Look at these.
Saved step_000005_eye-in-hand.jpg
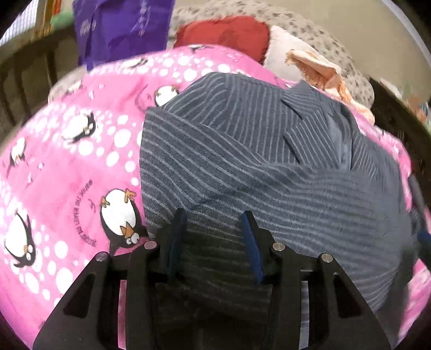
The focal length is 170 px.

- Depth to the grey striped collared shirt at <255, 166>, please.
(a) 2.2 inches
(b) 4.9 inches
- (b) 4.9 inches
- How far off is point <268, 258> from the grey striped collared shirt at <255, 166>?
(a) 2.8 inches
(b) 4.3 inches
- (a) 2.8 inches
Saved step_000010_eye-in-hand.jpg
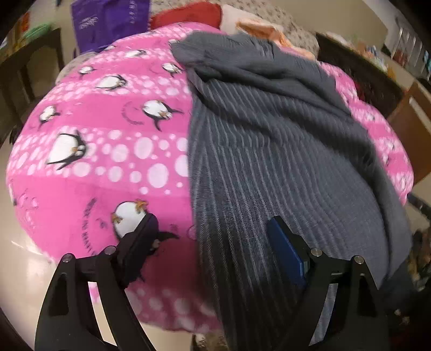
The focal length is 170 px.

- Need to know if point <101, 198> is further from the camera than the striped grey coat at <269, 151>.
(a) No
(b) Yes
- (a) No
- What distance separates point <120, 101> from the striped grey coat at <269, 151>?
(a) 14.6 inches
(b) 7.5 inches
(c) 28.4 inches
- (b) 7.5 inches
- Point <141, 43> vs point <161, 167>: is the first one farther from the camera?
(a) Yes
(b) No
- (a) Yes
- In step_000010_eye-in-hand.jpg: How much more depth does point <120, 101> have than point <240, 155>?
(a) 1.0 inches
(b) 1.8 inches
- (a) 1.0 inches
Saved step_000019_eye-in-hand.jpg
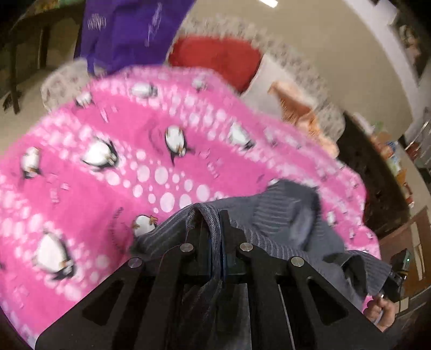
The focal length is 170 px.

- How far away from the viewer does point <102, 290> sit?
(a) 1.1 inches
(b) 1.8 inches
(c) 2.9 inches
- (b) 1.8 inches
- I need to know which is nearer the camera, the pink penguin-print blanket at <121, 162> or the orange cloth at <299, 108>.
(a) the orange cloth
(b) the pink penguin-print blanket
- (b) the pink penguin-print blanket
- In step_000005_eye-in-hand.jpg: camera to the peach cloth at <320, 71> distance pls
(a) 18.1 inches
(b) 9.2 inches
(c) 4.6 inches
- (a) 18.1 inches
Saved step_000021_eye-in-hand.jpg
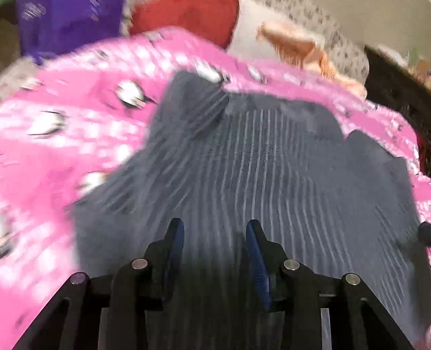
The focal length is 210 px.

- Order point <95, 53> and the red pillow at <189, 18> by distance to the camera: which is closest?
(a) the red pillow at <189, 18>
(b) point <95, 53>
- (b) point <95, 53>
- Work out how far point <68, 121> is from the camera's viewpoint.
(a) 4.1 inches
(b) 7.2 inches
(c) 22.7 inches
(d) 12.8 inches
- (b) 7.2 inches
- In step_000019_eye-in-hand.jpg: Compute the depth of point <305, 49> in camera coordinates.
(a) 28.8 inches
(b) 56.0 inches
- (a) 28.8 inches
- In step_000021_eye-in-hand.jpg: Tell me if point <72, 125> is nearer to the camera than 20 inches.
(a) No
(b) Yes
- (b) Yes
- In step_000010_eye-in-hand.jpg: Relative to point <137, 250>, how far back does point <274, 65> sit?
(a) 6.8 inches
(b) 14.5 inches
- (a) 6.8 inches
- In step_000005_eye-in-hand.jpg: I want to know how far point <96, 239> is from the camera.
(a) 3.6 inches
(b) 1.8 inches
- (a) 3.6 inches
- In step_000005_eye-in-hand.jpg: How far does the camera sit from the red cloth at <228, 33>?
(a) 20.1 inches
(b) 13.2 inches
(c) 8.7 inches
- (a) 20.1 inches
